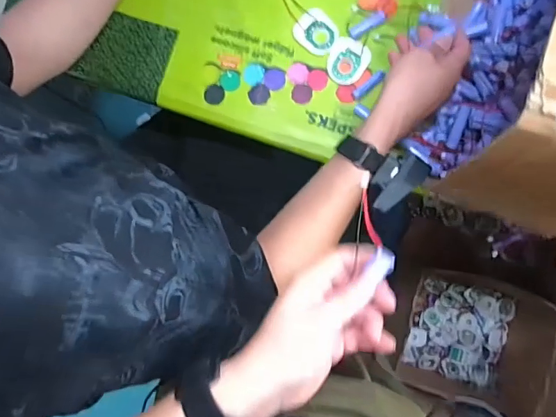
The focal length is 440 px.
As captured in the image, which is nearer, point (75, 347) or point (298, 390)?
point (75, 347)

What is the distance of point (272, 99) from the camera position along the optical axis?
0.599 m

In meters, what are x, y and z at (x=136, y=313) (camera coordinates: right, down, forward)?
(-0.078, 0.058, 0.244)

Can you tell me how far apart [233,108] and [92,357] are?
1.378 feet

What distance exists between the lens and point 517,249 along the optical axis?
3.848 feet

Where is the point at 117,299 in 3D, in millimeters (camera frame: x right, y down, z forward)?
(-86, 48, 236)

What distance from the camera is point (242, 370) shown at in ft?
0.931

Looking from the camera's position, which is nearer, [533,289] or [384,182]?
[384,182]

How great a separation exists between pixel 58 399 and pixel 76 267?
10.4cm

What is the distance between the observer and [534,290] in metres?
1.173

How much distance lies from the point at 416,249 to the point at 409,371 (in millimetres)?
371

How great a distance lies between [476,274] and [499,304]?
0.109 m

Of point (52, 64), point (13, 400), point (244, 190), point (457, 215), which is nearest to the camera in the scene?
point (13, 400)

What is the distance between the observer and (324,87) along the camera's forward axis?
59.4cm

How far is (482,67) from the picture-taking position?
0.521 meters

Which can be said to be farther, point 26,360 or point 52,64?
point 52,64

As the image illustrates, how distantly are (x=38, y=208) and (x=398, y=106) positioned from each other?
349 mm

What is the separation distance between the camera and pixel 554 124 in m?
0.282

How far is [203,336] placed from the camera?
306 mm

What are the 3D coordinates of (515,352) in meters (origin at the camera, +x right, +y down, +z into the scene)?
(0.642, 0.388, 1.202)

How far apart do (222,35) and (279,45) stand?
0.078 metres

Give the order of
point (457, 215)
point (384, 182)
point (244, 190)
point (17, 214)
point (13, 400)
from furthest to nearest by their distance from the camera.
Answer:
point (457, 215) → point (244, 190) → point (384, 182) → point (13, 400) → point (17, 214)

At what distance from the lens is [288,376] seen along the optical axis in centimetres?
28.0
